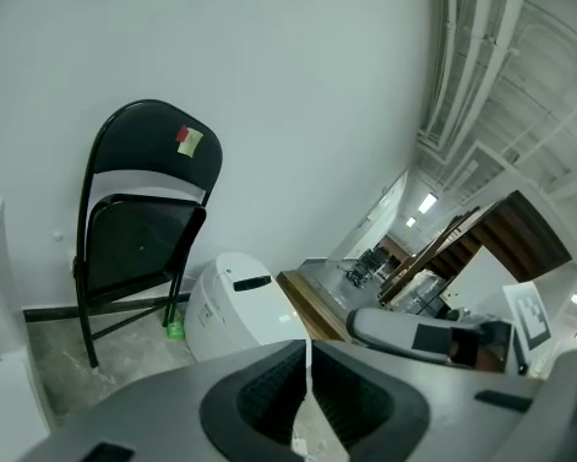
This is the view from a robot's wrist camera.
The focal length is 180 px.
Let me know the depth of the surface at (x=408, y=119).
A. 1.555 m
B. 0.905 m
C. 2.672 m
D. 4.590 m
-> A
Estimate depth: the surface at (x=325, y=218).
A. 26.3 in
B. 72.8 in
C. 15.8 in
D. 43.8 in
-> B
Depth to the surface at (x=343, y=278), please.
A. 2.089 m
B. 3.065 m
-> B
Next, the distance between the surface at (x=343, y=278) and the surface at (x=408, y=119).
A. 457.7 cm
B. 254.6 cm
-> B
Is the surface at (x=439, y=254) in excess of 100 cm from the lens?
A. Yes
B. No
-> A
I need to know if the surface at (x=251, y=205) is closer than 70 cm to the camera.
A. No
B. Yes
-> A
